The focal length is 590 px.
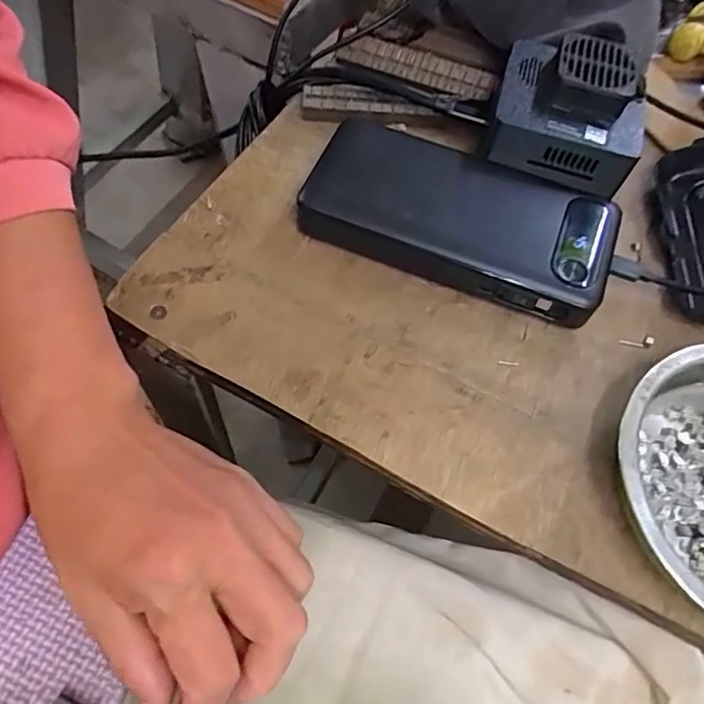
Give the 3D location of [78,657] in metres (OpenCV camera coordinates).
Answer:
(-0.109, 0.122, 0.241)

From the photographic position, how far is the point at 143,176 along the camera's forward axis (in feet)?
4.421

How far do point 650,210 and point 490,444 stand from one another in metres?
0.170

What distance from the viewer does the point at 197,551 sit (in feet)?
0.649

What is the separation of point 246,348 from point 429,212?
0.365 ft

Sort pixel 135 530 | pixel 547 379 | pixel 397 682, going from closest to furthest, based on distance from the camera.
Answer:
pixel 135 530 < pixel 397 682 < pixel 547 379

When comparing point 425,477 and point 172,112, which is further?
point 172,112

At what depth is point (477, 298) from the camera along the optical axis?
11.67 inches

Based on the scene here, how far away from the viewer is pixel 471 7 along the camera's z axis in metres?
0.342

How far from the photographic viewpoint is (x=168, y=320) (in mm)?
283

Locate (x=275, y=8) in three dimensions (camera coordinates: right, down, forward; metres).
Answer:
(-0.059, -0.267, 0.454)

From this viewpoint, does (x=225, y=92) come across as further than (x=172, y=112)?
No

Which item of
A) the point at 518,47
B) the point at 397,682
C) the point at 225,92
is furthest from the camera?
the point at 225,92

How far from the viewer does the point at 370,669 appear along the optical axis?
0.801 feet

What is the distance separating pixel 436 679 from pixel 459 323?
0.155 m

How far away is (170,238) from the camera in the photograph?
0.303 metres

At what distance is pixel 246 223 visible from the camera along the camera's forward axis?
0.311m

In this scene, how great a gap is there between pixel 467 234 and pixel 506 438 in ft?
0.326

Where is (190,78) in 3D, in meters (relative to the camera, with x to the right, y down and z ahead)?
(-0.281, -0.474, 1.019)

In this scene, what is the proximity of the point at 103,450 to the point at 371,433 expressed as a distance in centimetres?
10.9

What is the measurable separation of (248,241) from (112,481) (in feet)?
0.475

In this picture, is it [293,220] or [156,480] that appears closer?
[156,480]

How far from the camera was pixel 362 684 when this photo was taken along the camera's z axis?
0.793 ft
